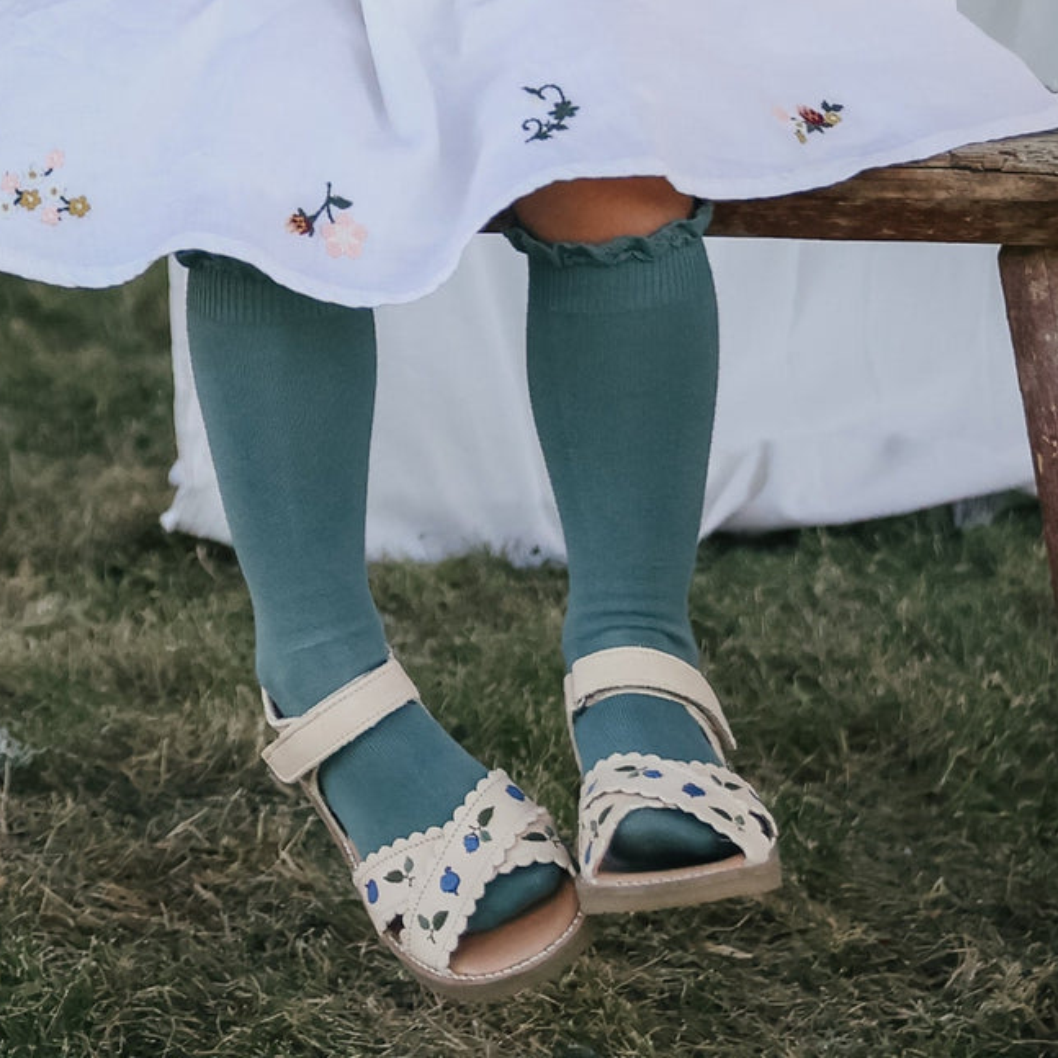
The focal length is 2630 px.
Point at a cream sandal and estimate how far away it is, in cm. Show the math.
Position in the image: (439, 857)
Edges: (265, 697), (543, 978)
Size in pixels = sqrt((543 - 265)^2 + (978 - 697)^2) = 395 px
Actual size ≈ 16.6 cm
Distance = focal length * actual size / size in pixels = 2630 * 16.6 / 395 = 110.5 cm
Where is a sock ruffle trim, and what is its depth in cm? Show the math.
Position in the image: (615, 246)
Edges: (519, 251), (705, 231)
Size in pixels = sqrt((705 - 519)^2 + (251 - 231)^2) = 187 px
Actual size ≈ 8.0 cm
Distance = focal length * actual size / size in pixels = 2630 * 8.0 / 187 = 112.5 cm
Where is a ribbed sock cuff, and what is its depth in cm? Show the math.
Position in the image: (618, 268)
Edges: (530, 280), (707, 260)
Size in pixels = sqrt((707 - 530)^2 + (280 - 260)^2) = 178 px
Actual size ≈ 7.6 cm
Distance = focal length * actual size / size in pixels = 2630 * 7.6 / 178 = 112.3 cm
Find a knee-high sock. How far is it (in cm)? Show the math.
Position in the image: (316, 543)
Edges: (228, 259), (473, 926)
Size in pixels = sqrt((473 - 228)^2 + (926 - 259)^2) = 711 px
Actual size ≈ 31.2 cm
Distance = focal length * actual size / size in pixels = 2630 * 31.2 / 711 = 115.4 cm
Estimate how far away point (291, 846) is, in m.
1.446
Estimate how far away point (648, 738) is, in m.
1.119
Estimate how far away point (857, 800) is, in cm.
148.3
